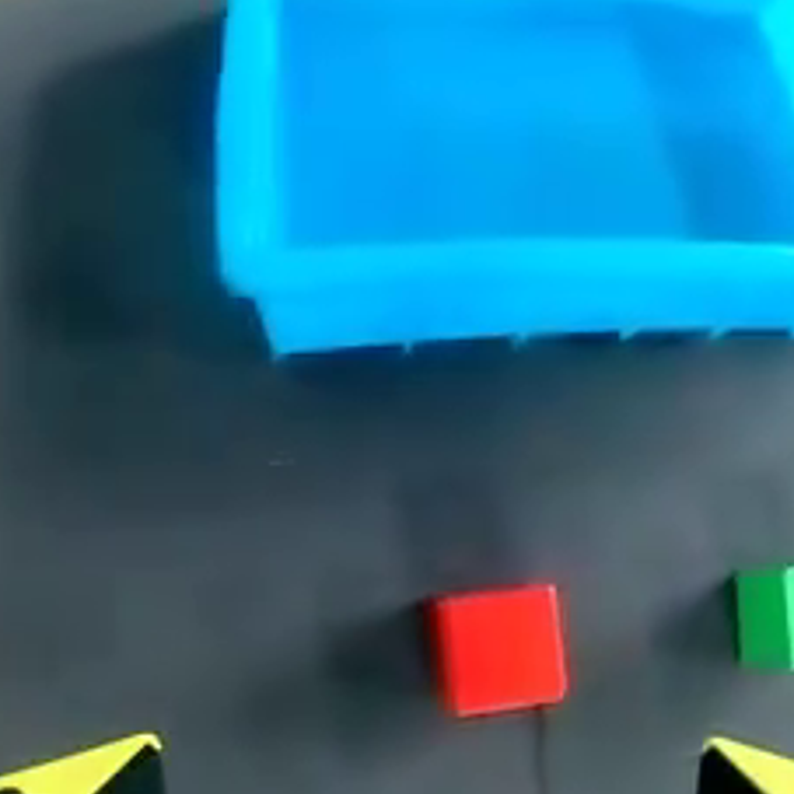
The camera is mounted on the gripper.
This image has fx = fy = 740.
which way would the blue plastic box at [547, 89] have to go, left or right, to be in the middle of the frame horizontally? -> left
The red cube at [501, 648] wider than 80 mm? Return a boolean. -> false
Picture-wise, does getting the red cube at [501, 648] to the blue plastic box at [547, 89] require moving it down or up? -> up
